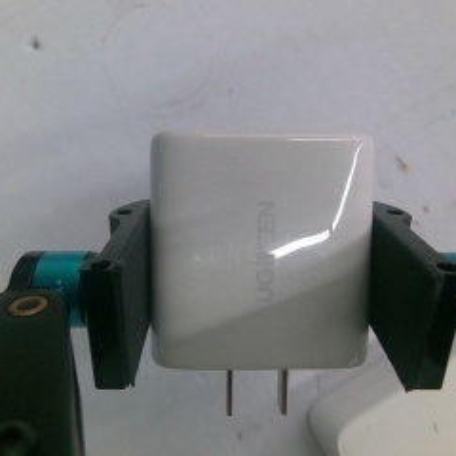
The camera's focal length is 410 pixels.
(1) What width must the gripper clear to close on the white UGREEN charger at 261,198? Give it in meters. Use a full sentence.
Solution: The breadth of the white UGREEN charger at 261,198 is about 0.049 meters.
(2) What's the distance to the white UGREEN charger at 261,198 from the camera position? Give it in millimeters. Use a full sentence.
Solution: Relative to the camera, the white UGREEN charger at 261,198 sits at a depth of 92 millimeters.
